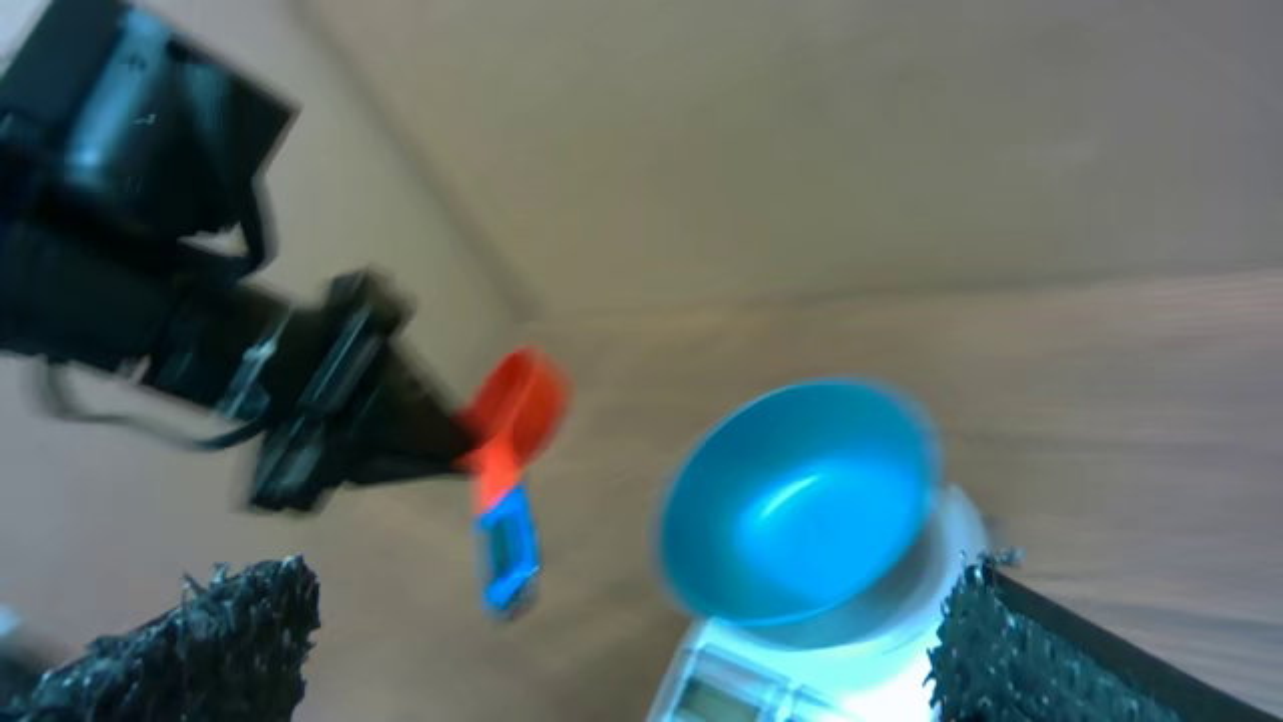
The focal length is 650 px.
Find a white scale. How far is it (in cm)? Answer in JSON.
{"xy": [830, 670], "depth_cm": 35.9}
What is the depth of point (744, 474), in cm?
44.8
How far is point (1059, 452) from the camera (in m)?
0.406
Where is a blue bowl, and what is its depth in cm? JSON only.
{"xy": [804, 488], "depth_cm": 44.0}
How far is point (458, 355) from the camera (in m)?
1.074
